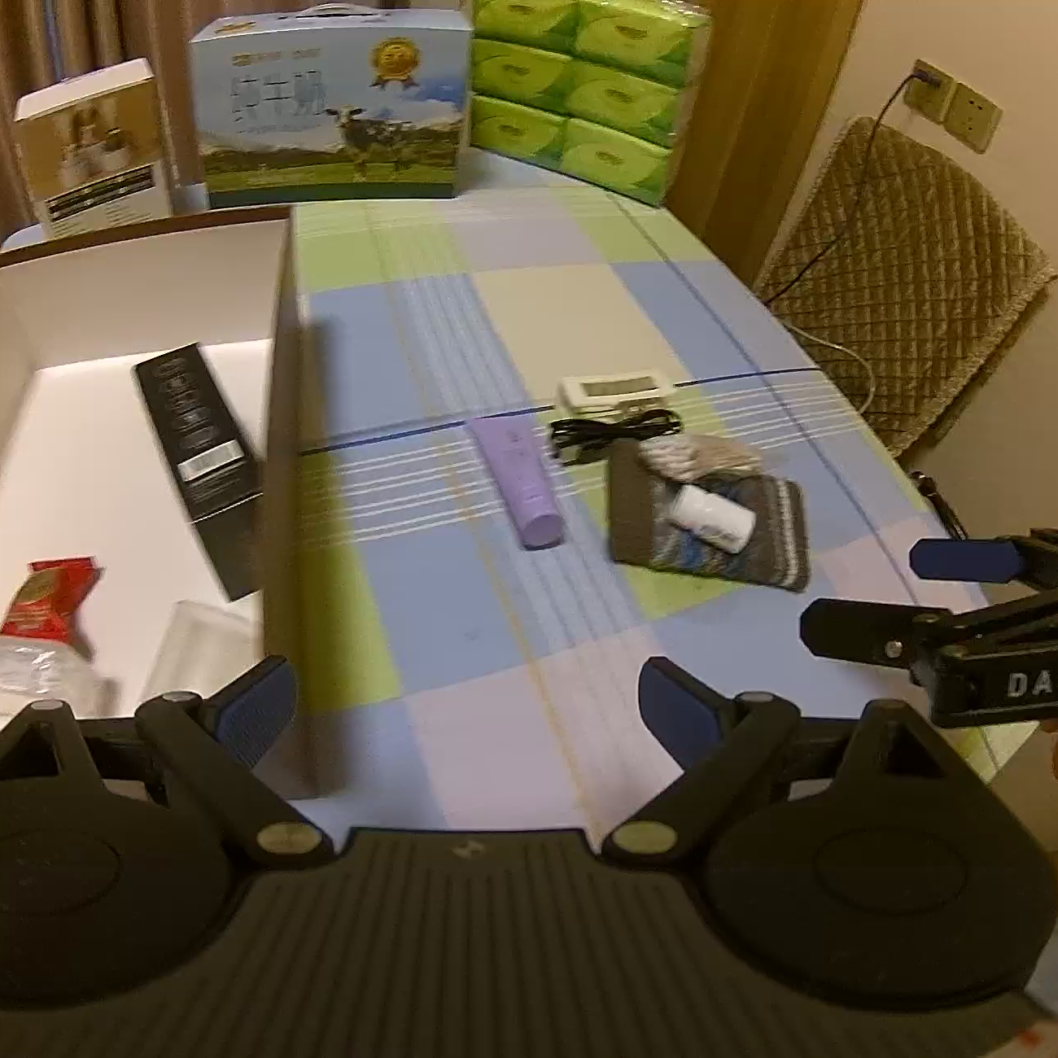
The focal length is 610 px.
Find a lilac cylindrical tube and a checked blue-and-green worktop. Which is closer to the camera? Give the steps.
Lilac cylindrical tube: at (522, 481), depth ~ 36.0 cm
Checked blue-and-green worktop: at (452, 343), depth ~ 46.0 cm
Depths: 36.0 < 46.0
Closer to the camera: lilac cylindrical tube
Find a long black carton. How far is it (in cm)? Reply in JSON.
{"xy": [200, 456], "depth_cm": 27.3}
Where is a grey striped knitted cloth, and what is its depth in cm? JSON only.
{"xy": [643, 526], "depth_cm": 35.3}
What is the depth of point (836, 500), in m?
0.41
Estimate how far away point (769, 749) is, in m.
0.07
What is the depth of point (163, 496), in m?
0.35
